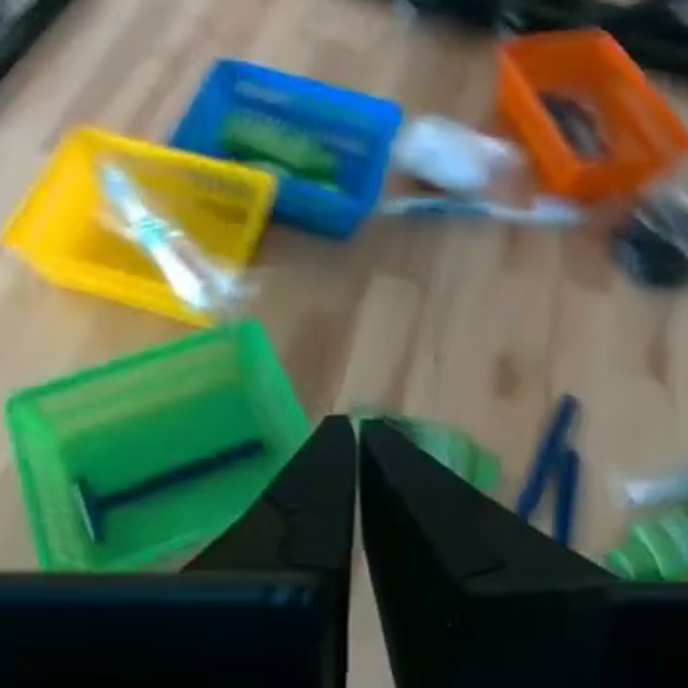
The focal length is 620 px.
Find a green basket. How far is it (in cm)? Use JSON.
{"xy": [125, 423], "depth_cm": 38.9}
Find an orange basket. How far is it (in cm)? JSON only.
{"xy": [570, 65], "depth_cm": 56.6}
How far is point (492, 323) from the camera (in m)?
0.465
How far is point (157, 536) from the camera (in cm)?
36.0
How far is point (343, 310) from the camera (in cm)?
45.8
